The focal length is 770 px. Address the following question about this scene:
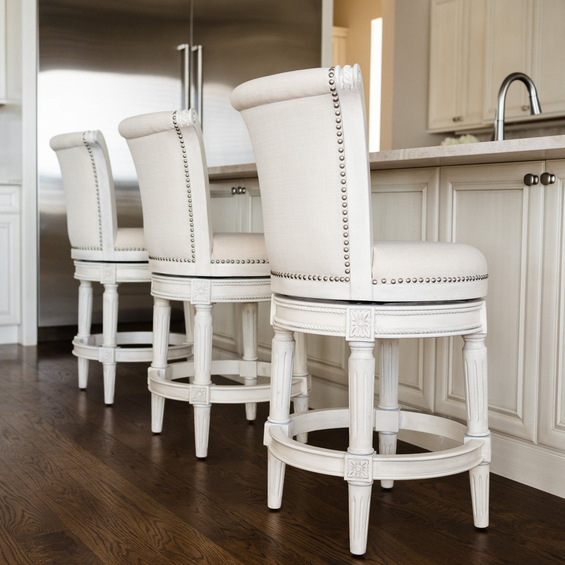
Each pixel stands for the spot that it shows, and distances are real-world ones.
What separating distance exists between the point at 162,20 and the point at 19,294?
1.71 meters

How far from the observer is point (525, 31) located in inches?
176

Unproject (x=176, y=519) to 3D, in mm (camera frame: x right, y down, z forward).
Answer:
(-237, 528, 1719)

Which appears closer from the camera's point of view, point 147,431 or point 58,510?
point 58,510

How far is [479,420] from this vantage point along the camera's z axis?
1.64m

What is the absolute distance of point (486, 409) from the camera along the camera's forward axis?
1.64 metres

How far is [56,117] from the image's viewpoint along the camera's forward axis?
4053 mm

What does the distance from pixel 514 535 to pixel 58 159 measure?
2.11 meters

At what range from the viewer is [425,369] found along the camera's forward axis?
7.40 ft

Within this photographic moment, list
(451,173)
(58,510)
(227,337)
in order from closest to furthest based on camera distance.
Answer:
(58,510) < (451,173) < (227,337)

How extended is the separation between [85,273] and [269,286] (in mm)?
950

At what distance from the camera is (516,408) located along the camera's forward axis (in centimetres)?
198

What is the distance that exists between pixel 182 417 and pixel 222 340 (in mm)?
754

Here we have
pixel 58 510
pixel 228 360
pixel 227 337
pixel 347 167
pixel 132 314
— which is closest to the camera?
pixel 347 167

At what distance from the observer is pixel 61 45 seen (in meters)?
4.03

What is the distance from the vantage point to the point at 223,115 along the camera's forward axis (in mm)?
4502

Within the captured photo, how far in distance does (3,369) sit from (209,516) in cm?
202

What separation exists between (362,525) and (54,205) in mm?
2990

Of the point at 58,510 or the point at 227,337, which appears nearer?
the point at 58,510

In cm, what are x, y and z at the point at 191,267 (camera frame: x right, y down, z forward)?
(-26, -4, 220)

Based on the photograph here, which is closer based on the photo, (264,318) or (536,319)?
(536,319)

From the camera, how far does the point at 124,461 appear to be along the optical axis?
2136 mm

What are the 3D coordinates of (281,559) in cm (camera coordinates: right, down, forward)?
(0, 54, 152)
